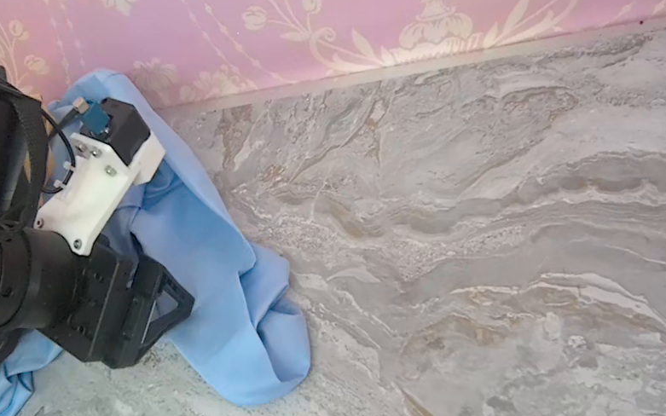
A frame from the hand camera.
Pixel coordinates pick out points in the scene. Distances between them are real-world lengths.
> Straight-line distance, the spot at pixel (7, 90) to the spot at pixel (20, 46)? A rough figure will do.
About 34 cm, straight-line.
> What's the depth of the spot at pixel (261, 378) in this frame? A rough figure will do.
It's 38 cm away.
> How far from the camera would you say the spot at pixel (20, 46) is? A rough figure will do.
It's 54 cm away.
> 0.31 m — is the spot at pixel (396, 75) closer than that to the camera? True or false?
false
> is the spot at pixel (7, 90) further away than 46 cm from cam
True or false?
false
